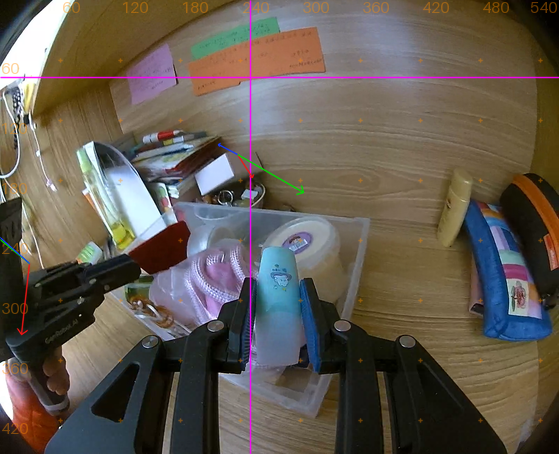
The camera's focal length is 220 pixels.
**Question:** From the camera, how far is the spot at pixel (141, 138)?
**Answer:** 14.8 in

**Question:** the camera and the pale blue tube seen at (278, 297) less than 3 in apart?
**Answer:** No

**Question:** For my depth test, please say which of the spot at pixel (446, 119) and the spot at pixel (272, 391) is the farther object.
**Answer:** The spot at pixel (446, 119)

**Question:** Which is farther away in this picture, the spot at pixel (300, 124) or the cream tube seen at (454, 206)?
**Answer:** The spot at pixel (300, 124)

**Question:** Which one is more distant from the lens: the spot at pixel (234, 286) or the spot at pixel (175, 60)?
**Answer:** The spot at pixel (175, 60)

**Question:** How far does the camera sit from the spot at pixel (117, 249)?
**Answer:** 13.8 in

